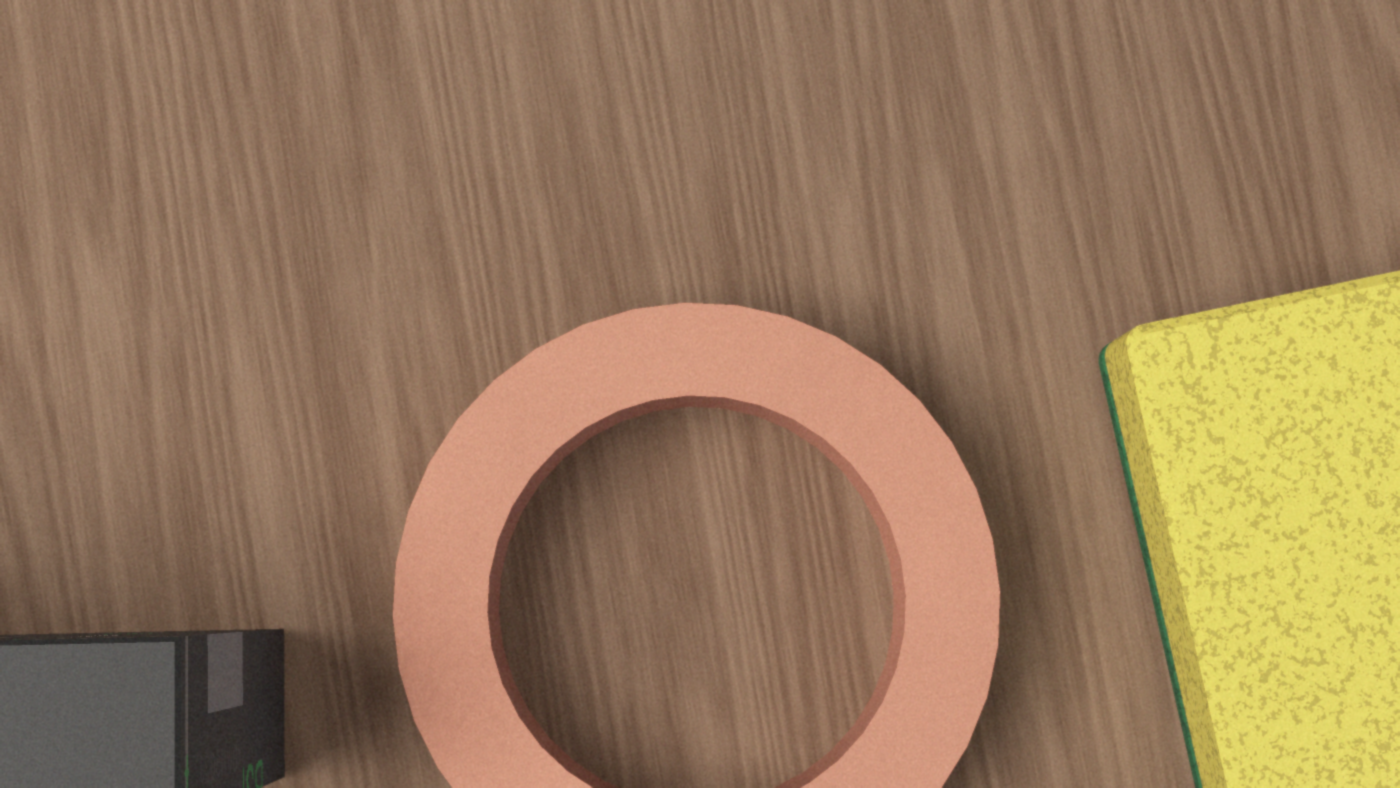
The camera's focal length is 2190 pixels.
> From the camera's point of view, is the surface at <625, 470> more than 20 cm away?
yes
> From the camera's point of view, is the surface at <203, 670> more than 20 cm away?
yes
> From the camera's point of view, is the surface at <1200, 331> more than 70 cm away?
no
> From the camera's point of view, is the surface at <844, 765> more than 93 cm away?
no
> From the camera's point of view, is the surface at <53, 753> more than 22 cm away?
yes
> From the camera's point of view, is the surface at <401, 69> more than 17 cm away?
yes
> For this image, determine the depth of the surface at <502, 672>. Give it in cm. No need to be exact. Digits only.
40
